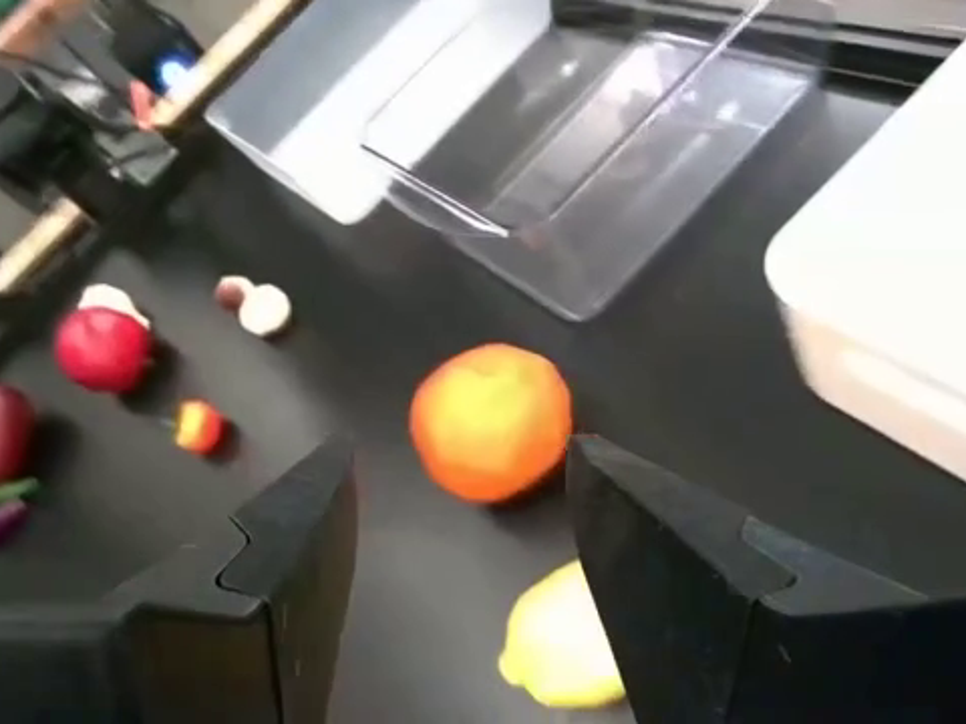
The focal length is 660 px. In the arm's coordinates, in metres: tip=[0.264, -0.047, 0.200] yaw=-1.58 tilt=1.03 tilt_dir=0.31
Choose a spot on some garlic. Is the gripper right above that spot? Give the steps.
Garlic: at (266, 308)
Going straight down, the gripper lands at: (687, 661)
Error right in the image ~ -0.232 m
Error up in the image ~ 0.249 m
Image right, in the arm's axes = (cos(yaw), sin(yaw)) = (cos(-1.58), sin(-1.58)) = (-0.009, -1.000)
Image up, in the arm's axes = (-sin(yaw), cos(yaw)) = (1.000, -0.009)
Move = error right * image right + error up * image up = -0.232 * (-0.009, -1.000) + 0.249 * (1.000, -0.009) = (0.251, 0.230) m
Target = tip + move = (0.264, -0.047) + (0.251, 0.230) = (0.515, 0.183) m
Length of the move = sqrt(0.251**2 + 0.230**2) = 0.340 m
Lined up (within 0.02 m)? 0.340 >= 0.02, so no
